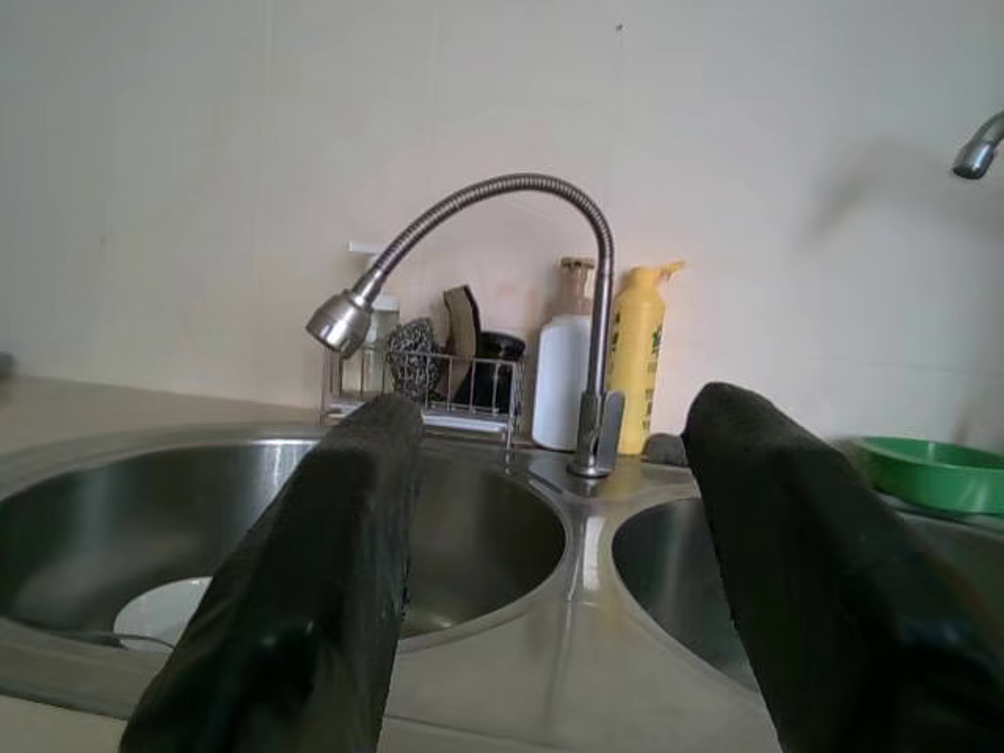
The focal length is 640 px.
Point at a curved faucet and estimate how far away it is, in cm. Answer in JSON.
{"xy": [339, 322], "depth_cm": 45.3}
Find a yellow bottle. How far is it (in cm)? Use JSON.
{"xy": [639, 306], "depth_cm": 61.5}
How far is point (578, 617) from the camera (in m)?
0.315
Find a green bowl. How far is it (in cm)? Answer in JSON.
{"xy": [932, 474], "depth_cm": 52.6}
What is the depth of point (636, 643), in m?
0.293
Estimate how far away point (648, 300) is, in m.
0.615
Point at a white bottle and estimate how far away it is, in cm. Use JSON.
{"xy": [562, 356], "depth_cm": 61.4}
